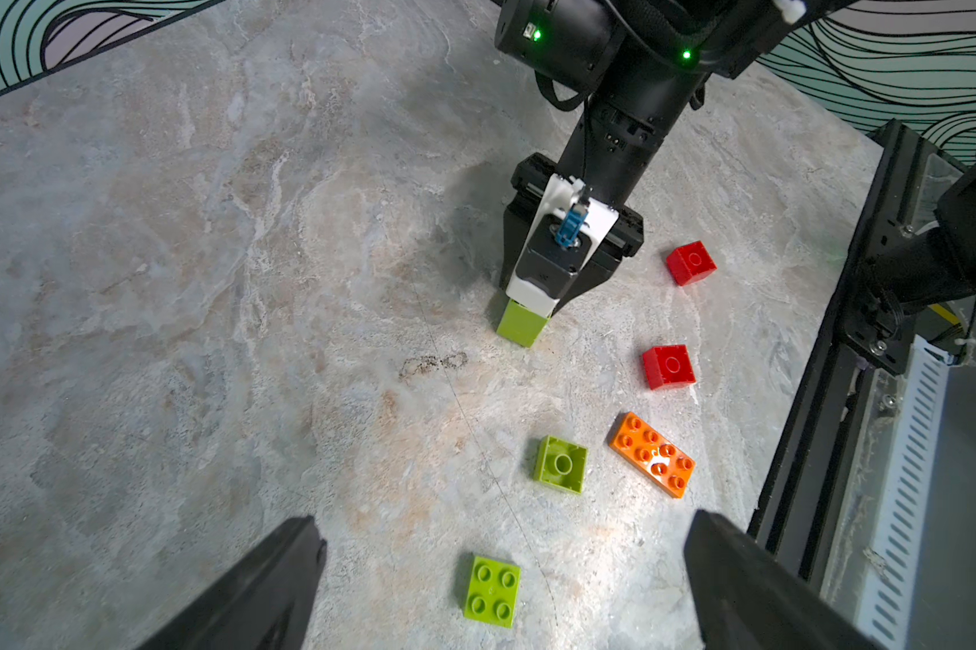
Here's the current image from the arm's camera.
- If the red lego brick at (689, 262) slid steadily rightward across the picture while the lime green brick at (522, 324) stayed put, would their side-to-side gap shrink at first?
- No.
- Starting at the camera, which would the arm touch after the shorter straight move, the studs-up green brick at (495, 577) or the red lego brick at (689, 262)?
- The studs-up green brick.
- Taking error as where the robot ended minus where it should be, in image x increasing rightward: if it should be at the lime green brick at (522, 324) but ended at the red lego brick at (689, 262), is the error negative or positive?
- Positive.
- Would the lime green brick at (522, 324) have a bigger row number than the studs-up green brick at (495, 577) in an image array where row 0 is the top?
- No.
